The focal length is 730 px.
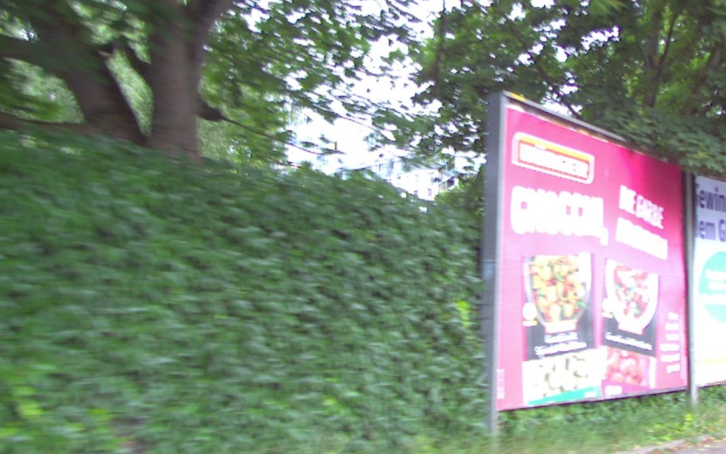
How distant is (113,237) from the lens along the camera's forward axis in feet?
14.1

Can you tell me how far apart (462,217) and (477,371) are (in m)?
1.31

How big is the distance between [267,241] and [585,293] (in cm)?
362

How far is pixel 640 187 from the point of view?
8.02 metres

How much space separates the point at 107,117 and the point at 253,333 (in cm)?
209

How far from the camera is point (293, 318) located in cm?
505

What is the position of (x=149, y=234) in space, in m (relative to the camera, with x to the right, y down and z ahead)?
(-1.27, 0.05, 4.38)

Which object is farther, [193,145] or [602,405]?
[602,405]

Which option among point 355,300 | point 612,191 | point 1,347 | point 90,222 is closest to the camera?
point 1,347

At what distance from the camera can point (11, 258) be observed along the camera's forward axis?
3.85 meters

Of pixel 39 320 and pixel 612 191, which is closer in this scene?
pixel 39 320

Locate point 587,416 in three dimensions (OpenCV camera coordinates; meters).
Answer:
(2.25, 1.82, 7.12)

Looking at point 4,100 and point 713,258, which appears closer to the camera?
point 4,100

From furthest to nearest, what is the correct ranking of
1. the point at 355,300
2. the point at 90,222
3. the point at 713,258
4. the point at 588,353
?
1. the point at 713,258
2. the point at 588,353
3. the point at 355,300
4. the point at 90,222

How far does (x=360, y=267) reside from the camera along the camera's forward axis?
5489 millimetres

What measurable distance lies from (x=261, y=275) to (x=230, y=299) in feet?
1.10

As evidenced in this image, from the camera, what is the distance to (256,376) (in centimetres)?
459

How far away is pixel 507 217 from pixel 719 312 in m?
4.40

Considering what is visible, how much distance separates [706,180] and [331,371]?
20.6 ft

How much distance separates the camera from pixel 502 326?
6.28m

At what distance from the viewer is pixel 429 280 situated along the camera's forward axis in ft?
19.6

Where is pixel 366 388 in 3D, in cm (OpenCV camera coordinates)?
(2, 111, 516)

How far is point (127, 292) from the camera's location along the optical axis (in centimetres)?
428
